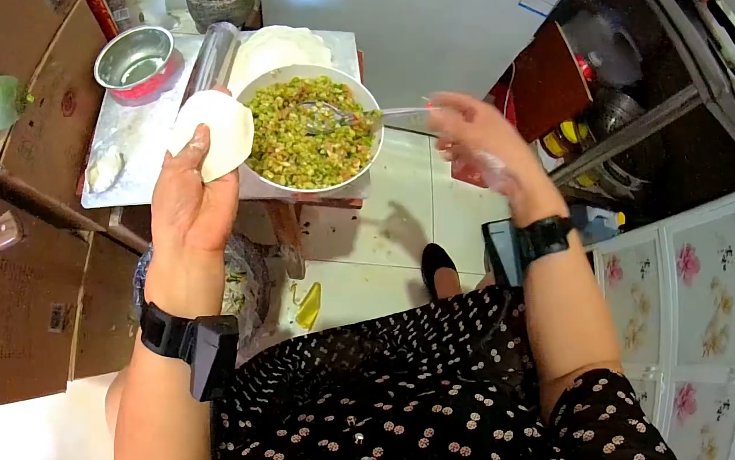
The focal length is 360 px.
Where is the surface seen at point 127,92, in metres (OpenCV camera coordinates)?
(-0.320, -0.206, 0.392)

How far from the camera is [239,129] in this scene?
11.60 inches

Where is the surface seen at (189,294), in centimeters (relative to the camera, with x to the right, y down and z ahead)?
(-13.7, 4.8, 25.0)

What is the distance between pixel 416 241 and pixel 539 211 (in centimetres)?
61.4

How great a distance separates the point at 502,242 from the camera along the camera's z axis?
0.35 meters

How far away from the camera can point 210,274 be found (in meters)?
0.26

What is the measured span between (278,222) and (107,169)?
11.82 inches

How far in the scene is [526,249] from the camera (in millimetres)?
347

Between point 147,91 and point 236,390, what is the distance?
440 mm

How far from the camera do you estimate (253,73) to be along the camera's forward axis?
0.51 metres

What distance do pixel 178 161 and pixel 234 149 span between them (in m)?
0.05

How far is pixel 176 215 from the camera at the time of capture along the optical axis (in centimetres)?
24.9

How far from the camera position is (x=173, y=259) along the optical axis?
0.25 m

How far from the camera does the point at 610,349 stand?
27.2 centimetres

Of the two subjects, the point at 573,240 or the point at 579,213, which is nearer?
the point at 573,240

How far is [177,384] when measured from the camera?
237 millimetres

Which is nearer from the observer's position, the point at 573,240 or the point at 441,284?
the point at 573,240

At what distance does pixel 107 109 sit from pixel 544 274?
0.62 metres

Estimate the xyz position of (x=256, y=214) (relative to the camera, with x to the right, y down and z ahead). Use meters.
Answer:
(-0.192, -0.029, 0.603)

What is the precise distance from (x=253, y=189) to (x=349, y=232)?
48.0cm
